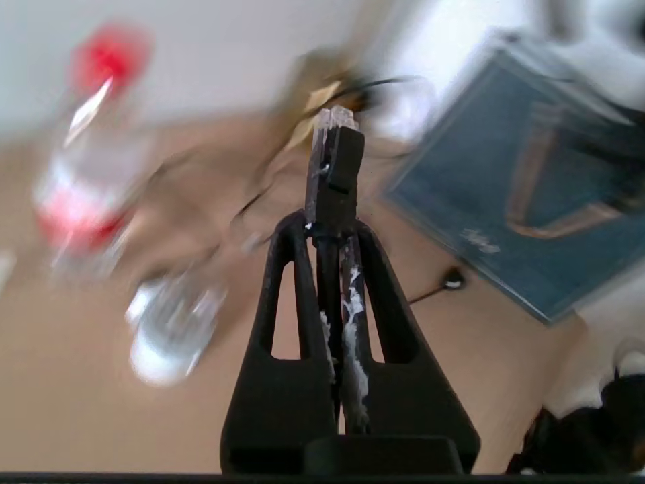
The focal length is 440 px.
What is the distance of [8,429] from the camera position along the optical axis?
28.6cm

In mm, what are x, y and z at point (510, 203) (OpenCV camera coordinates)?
(239, -49, 582)

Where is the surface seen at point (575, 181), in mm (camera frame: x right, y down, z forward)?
(296, -71, 539)

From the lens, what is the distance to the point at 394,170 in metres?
0.66

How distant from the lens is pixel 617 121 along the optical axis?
0.50 metres

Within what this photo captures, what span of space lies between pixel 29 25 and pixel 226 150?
274 mm

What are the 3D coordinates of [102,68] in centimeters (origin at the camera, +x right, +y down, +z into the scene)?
(-13.1, -10.3, 25.0)

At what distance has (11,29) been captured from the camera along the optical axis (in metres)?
0.36

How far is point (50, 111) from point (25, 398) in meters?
0.29

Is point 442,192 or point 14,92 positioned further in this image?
point 442,192

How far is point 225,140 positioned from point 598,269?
525 mm

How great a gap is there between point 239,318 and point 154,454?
14.8 centimetres

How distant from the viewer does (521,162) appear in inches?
21.96

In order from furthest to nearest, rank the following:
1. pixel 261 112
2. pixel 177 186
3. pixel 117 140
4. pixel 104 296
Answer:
pixel 261 112
pixel 177 186
pixel 104 296
pixel 117 140

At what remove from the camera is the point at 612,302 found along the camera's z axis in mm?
700

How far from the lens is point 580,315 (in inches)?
27.92

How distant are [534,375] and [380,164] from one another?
1.260 ft

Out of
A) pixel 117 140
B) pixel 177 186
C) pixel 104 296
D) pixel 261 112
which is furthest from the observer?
pixel 261 112

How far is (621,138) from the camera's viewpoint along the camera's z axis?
50.5cm

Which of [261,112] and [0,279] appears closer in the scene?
[0,279]

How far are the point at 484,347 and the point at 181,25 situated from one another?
527mm

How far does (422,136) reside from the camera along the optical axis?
62.6cm

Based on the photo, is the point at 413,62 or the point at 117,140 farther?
the point at 413,62
